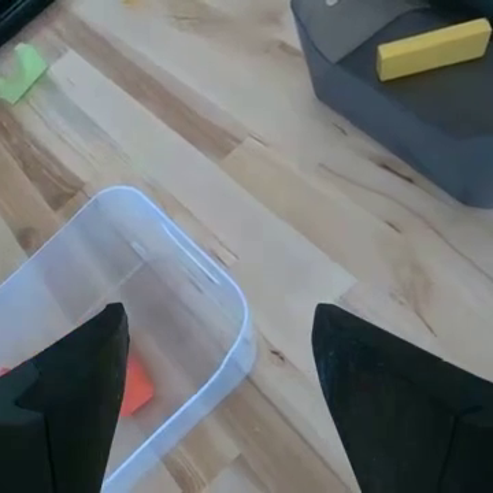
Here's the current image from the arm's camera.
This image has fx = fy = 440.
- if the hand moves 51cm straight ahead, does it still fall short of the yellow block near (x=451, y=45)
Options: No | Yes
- No
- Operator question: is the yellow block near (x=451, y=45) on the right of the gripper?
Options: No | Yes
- Yes
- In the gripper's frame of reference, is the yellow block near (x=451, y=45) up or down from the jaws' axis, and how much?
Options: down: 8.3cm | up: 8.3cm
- up: 8.3cm
